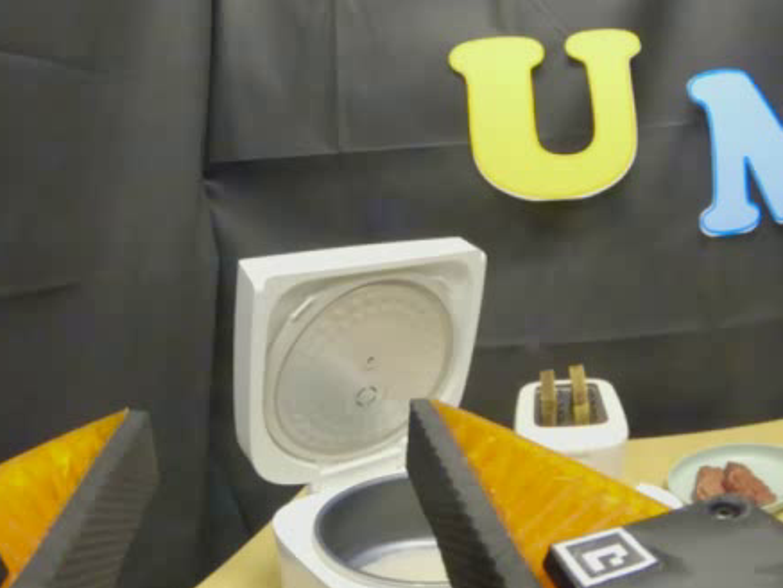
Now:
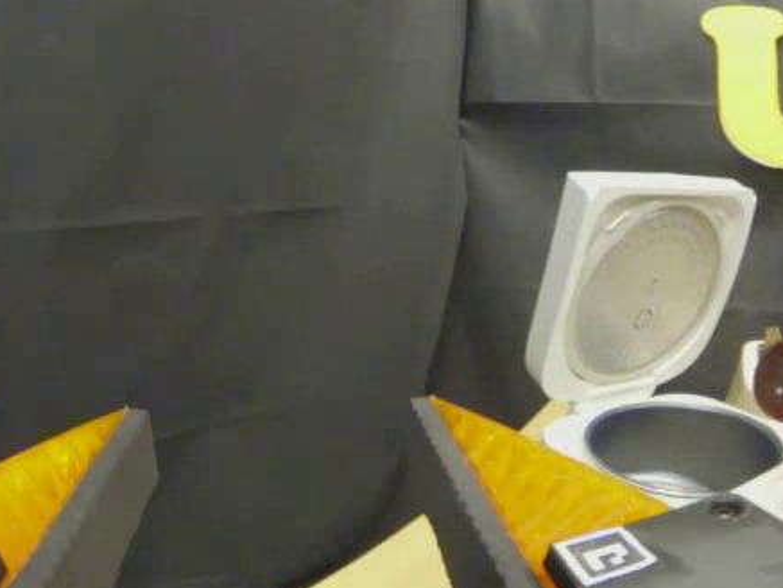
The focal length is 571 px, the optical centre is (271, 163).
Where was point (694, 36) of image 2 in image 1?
[443, 74]
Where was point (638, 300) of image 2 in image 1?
[356, 379]
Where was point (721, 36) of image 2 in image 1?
[471, 72]
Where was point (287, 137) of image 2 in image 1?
[1, 217]
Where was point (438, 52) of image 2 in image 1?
[175, 111]
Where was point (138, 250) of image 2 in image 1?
out of view
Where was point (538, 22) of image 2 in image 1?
[281, 73]
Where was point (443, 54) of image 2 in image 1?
[182, 112]
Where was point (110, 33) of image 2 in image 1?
out of view
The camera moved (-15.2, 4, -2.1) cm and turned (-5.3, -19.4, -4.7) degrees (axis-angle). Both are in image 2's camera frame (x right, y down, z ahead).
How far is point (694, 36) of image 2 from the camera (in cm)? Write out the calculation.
Match in image 1: (443, 74)
Lens distortion: too large to triangulate
Estimated depth: about 88.1 cm
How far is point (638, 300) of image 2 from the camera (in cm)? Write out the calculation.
Match in image 1: (356, 379)
Lens distortion: too large to triangulate
Estimated depth: about 49.1 cm
